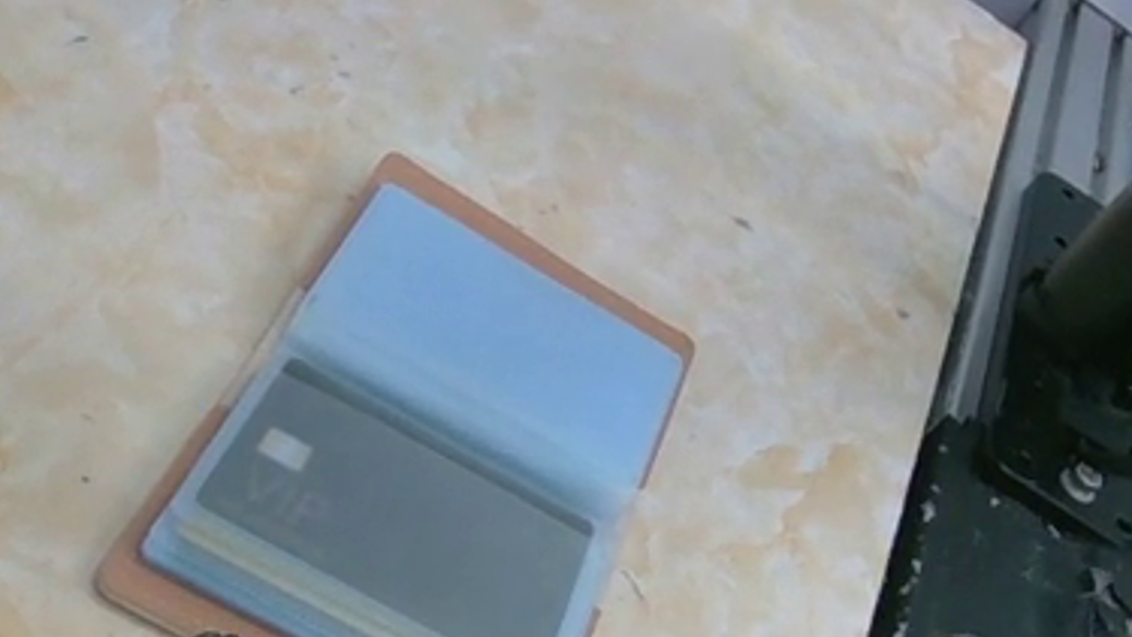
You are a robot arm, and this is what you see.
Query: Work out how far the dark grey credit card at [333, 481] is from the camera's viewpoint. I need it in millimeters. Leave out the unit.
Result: 298
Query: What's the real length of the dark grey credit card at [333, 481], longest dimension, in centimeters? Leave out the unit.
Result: 8.4
